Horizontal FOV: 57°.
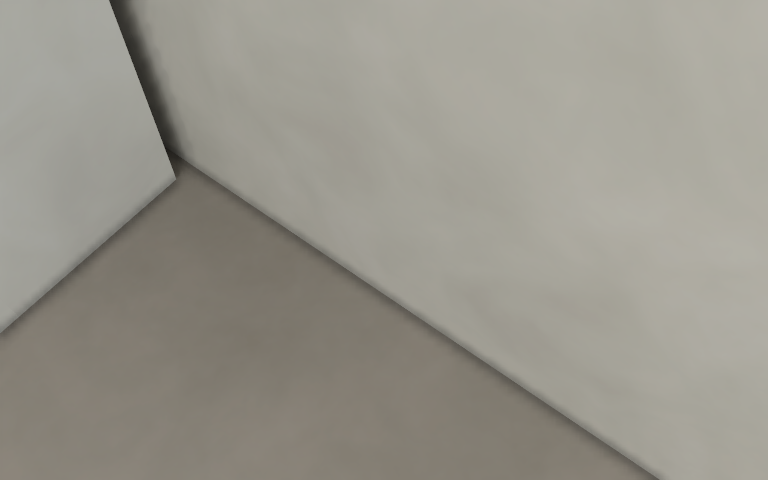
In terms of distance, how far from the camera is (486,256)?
4.324ft

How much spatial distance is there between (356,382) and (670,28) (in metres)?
1.09

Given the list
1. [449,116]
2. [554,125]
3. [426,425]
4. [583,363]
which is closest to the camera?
[554,125]

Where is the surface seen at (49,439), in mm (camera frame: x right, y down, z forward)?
(-730, 435, 1532)

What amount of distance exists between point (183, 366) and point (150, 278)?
10.19 inches

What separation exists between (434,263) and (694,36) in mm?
797

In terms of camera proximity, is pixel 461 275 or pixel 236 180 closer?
pixel 461 275

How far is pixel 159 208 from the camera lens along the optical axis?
1.86 metres

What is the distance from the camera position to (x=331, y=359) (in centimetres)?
164.6

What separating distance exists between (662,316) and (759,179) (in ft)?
1.15

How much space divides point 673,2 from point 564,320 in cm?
69.6

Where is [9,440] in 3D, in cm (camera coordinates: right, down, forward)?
(-81.5, 43.6, 152.9)

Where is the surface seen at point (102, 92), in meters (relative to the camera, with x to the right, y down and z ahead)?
(-0.611, -0.320, 1.523)

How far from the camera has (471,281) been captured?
4.661 feet

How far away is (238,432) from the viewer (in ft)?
5.08

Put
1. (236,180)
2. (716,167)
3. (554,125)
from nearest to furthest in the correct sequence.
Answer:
(716,167), (554,125), (236,180)

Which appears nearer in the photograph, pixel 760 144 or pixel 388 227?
pixel 760 144

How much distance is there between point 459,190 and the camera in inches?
48.08

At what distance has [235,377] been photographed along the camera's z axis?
161.7 centimetres

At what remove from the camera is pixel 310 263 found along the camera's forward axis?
5.845 ft

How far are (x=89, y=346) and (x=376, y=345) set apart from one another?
2.211ft

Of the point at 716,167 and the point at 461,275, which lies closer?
the point at 716,167

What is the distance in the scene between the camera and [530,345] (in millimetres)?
1455
